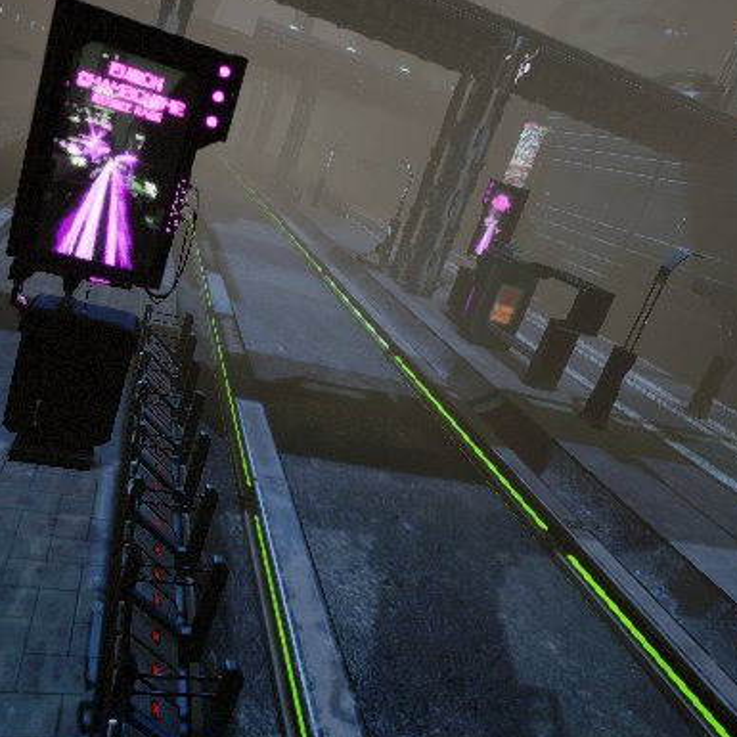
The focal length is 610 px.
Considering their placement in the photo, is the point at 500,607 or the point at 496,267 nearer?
the point at 500,607

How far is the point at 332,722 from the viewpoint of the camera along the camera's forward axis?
23.5 ft

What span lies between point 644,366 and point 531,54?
624 inches

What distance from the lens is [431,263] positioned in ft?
96.9

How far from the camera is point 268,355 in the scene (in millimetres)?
18496

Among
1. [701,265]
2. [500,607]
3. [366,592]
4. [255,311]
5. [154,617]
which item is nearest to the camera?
[154,617]

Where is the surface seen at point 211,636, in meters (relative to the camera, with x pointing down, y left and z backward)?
(3.22, 1.97, -7.80)

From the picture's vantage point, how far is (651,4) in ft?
185

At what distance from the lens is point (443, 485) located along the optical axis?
14.9m

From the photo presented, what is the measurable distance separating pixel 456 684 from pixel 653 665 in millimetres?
3907

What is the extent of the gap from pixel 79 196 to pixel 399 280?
24820mm

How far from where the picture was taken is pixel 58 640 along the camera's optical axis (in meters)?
6.23

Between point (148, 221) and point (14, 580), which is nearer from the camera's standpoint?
point (14, 580)

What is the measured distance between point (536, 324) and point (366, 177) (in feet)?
158

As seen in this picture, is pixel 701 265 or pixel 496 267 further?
pixel 701 265

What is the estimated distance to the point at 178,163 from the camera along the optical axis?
7421 mm

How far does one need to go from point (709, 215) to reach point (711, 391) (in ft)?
38.2

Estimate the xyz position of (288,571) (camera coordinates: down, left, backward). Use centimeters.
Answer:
(281, 120, -904)

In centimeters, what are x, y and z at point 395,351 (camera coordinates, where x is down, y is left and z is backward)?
(-76, -85, -2230)

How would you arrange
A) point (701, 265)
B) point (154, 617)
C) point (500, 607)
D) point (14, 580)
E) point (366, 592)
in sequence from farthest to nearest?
point (701, 265) → point (500, 607) → point (366, 592) → point (14, 580) → point (154, 617)

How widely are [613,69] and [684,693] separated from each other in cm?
2467

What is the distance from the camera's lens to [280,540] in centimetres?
958

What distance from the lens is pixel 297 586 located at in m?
8.84
